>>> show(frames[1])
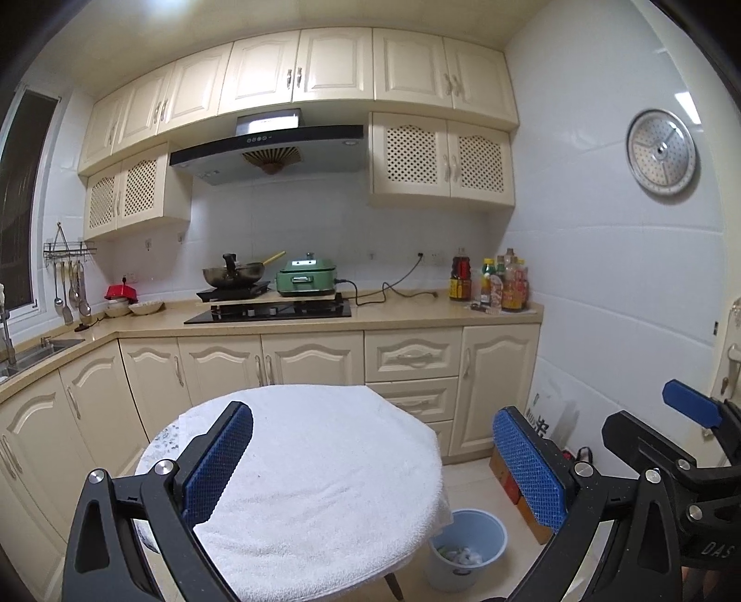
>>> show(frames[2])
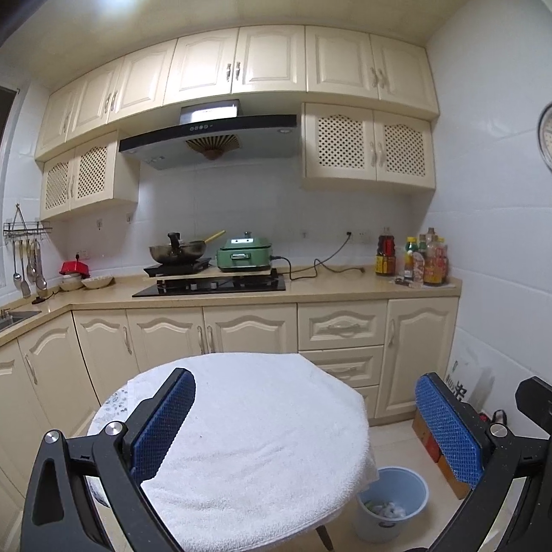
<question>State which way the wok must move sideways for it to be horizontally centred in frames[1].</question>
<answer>right</answer>
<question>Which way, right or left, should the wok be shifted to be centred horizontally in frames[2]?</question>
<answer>right</answer>
